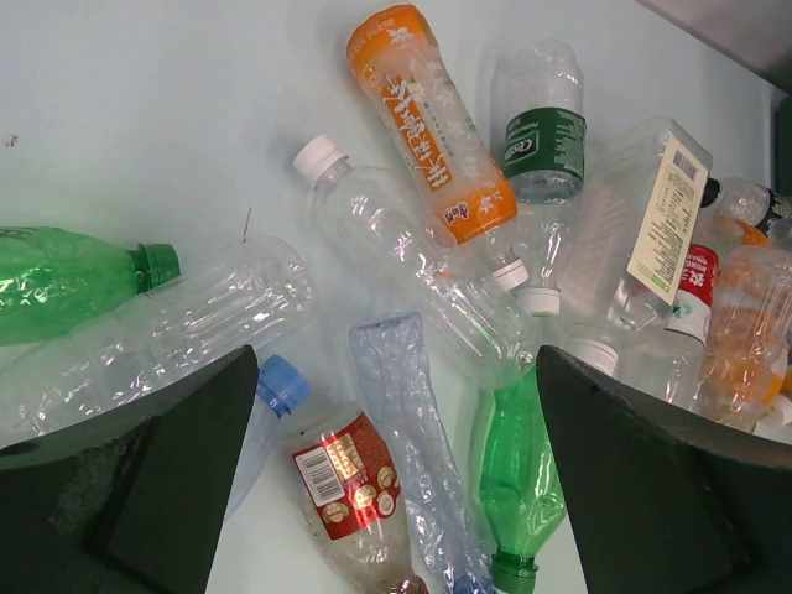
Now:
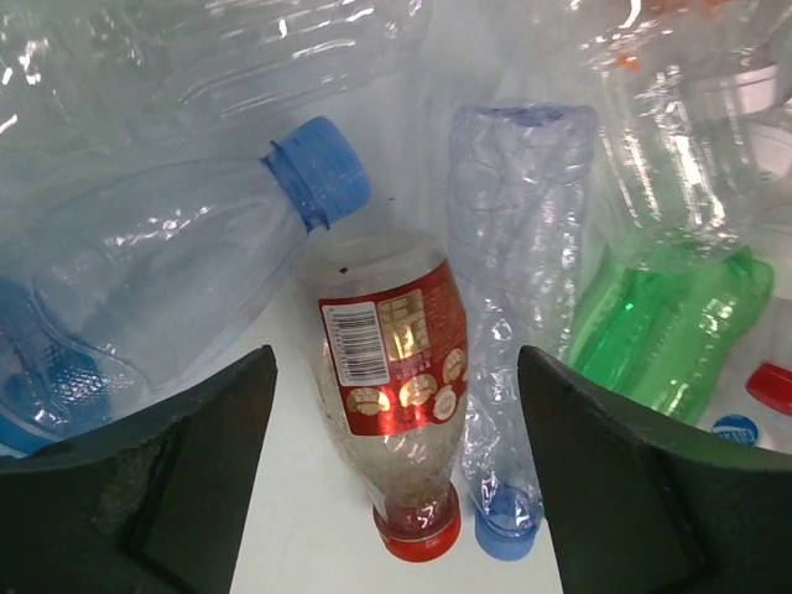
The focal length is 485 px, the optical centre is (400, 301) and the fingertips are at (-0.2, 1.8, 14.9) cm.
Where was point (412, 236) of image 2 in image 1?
[341, 405]
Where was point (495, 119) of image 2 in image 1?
[366, 331]
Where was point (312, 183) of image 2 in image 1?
[276, 391]
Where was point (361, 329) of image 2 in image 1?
[320, 465]
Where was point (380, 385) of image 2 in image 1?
[340, 498]
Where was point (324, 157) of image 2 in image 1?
[280, 376]
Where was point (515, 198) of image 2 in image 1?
[389, 369]
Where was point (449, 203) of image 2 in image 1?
[361, 381]
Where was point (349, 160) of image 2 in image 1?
[293, 373]
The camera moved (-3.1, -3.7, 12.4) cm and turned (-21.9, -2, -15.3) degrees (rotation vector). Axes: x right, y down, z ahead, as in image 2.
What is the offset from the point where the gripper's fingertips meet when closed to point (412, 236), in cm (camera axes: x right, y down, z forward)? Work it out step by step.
In image 1: (341, 405)
Lens distortion: small
Without the rotation = (341, 405) rotated by (21.9, 2, 15.3) degrees = (358, 202)
Disparity in x = 358 - 412 = -54 px
Pixels from centre = 358 - 400 = -42 px
Depth = (focal length · move right - pixels from centre · move ahead) / disparity = (485 · (-3.1) - (-42) · 12.4) / (-54) = (-1503.5 - (-520.8)) / (-54) = -982.7 / (-54) = 18.2 cm
Right of the camera = (x - centre x) · depth / focal length = (412 - 400) · 18.2 / 485 = 0.5 cm
Down from the camera = (y - centre y) · depth / focal length = (236 - 301) · 18.2 / 485 = -2.4 cm
From the fingertips = (right, down, depth) - fingertips = (0.5, -2.4, 18.2) - (-0.2, 1.8, 14.9) = (0.7, -4.2, 3.3) cm
Between the fingers? no
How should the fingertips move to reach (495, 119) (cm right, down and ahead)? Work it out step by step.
In image 1: (366, 331)
Lens distortion: small
Without the rotation = (366, 331) rotated by (21.9, 2, 15.3) degrees = (400, 134)
Disparity in x = 400 - 495 = -95 px
Pixels from centre = 400 - 400 = 0 px
Depth = (focal length · move right - pixels from centre · move ahead) / disparity = (485 · (-3.1) - 0 · 12.4) / (-95) = (-1503.5 - 0) / (-95) = -1503.5 / (-95) = 15.8 cm
Right of the camera = (x - centre x) · depth / focal length = (495 - 400) · 15.8 / 485 = 3.1 cm
Down from the camera = (y - centre y) · depth / focal length = (119 - 301) · 15.8 / 485 = -5.9 cm
From the fingertips = (right, down, depth) - fingertips = (3.1, -5.9, 15.8) - (-0.2, 1.8, 14.9) = (3.3, -7.7, 0.9) cm
Between the fingers? no
